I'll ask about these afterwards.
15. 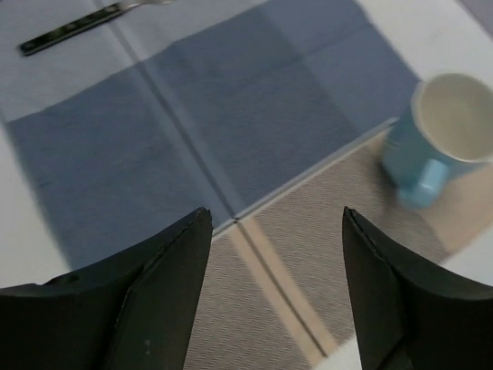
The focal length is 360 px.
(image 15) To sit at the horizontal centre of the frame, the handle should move right.
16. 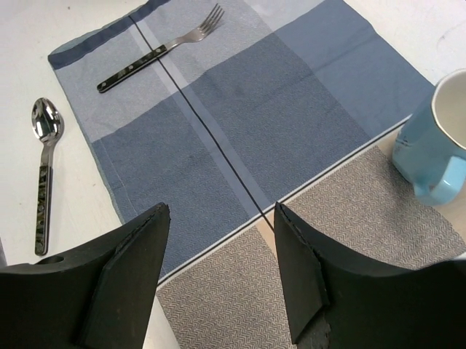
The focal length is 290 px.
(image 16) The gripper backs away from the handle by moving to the right.
